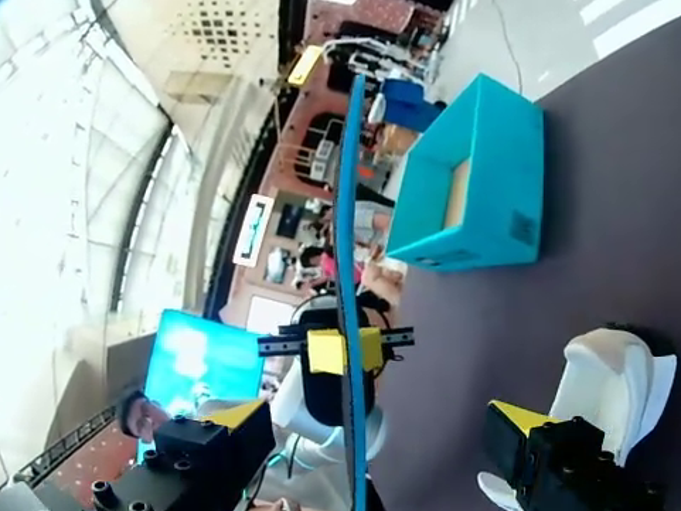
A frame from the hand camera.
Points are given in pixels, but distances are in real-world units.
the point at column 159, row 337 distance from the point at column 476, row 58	394 centimeters
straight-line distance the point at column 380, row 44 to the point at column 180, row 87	421 centimeters
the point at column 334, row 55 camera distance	472 centimeters
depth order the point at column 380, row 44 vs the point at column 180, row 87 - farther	The point at column 180, row 87
